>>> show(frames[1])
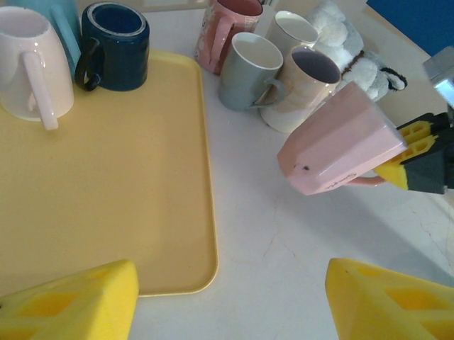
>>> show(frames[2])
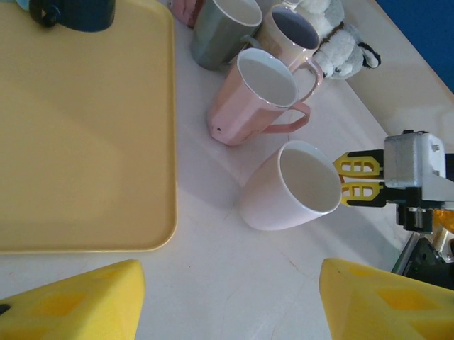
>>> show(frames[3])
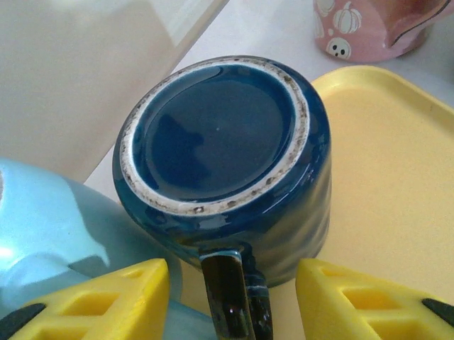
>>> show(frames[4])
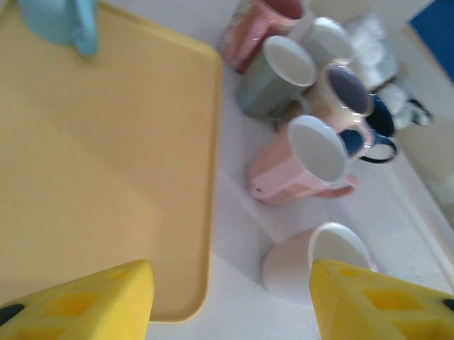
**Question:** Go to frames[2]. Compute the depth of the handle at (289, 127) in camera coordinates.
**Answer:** The handle at (289, 127) sits about 37.5 cm away.

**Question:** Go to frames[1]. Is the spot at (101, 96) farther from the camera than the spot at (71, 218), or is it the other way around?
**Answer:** The spot at (101, 96) is farther.

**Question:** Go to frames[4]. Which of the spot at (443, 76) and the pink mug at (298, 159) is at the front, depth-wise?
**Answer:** I'd say the pink mug at (298, 159).

